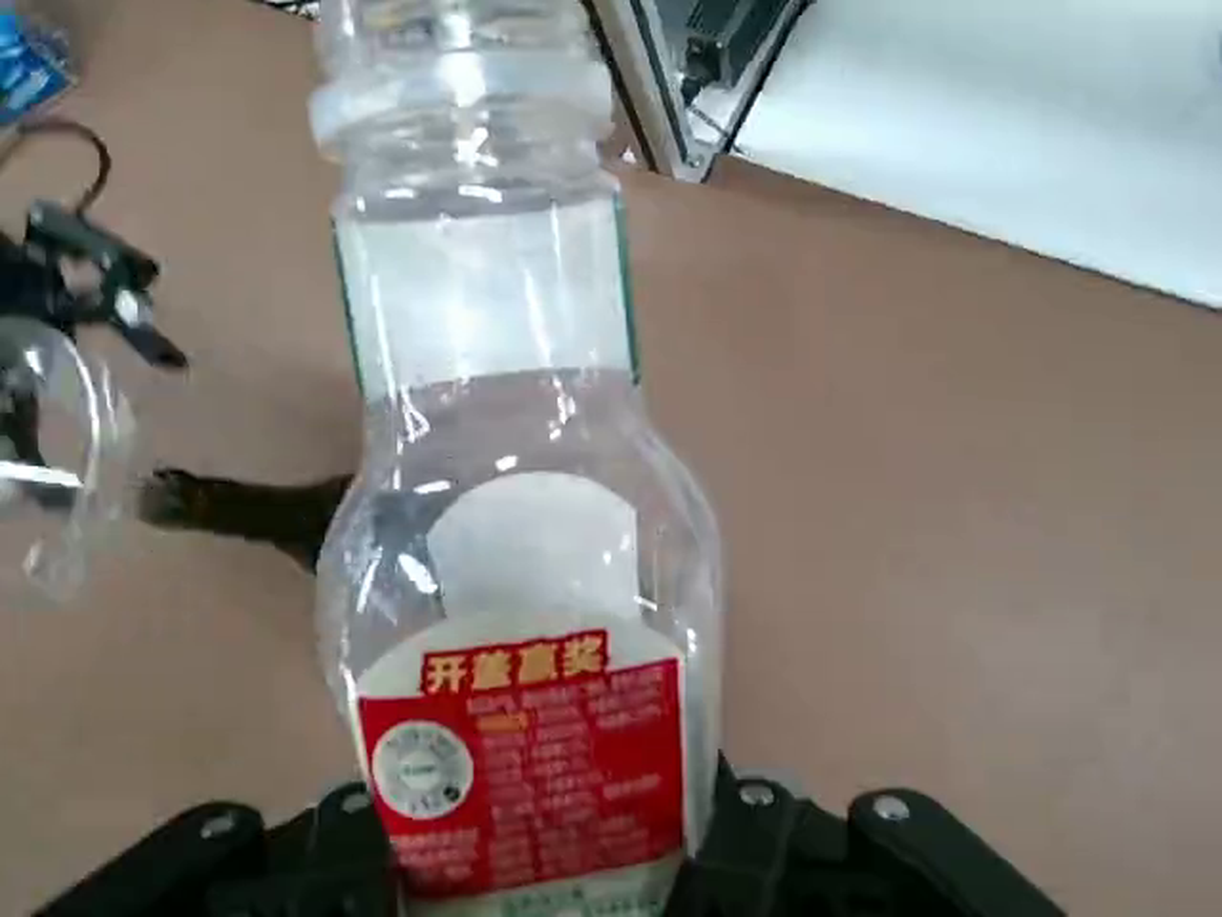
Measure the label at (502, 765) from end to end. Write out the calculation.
True size: about 3.8 cm
Opposite edges: (371, 784), (681, 741)
Size in the image = sqrt((681 - 371)^2 + (784 - 741)^2) = 313 px
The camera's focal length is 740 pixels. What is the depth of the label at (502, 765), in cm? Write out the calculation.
Depth = focal length * true size / size in the image = 740 * 3.8 / 313 = 9.0 cm
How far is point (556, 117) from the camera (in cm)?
10.3
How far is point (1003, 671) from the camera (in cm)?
49.3
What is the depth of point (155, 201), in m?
0.795
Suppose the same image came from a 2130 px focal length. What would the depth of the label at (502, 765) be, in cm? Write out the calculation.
Depth = focal length * true size / size in the image = 2130 * 3.8 / 313 = 25.9 cm
